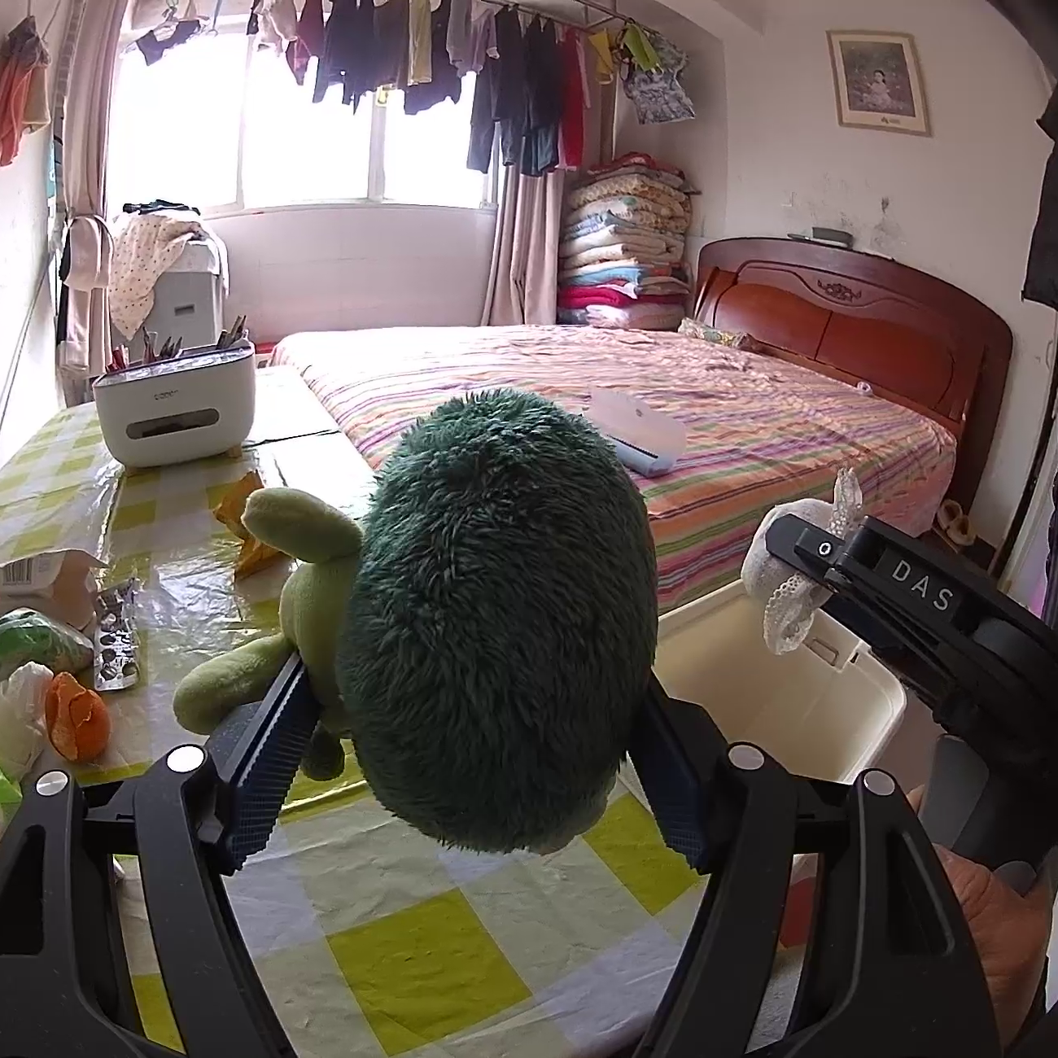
If you faced the camera, which of your ears, left or right, would be nearer to the blister pack located at (115, 644)?
Answer: right
To pass between the dark green plush toy located at (496, 619) and the yellow wrapper located at (255, 557) without going around either, which side of the dark green plush toy located at (496, 619) should the fingers skim past, right or left?
Answer: left
Using a camera frame where z increases straight out from the lens, is the z value of the yellow wrapper located at (255, 557) larger than that of the orange peel located at (74, 717)?
Answer: yes
If the image is read out row by row starting from the top, is the orange peel located at (74, 717) reached before the yellow wrapper located at (255, 557)?
Answer: no
From the camera's view, the space between the yellow wrapper located at (255, 557) and the orange peel located at (74, 717) lies on which side of the yellow wrapper located at (255, 557), left or right?
Answer: left
Told to pick the object farther right in the photo, which should the robot choose: the dark green plush toy located at (496, 619) or the orange peel located at (74, 717)?
Answer: the dark green plush toy
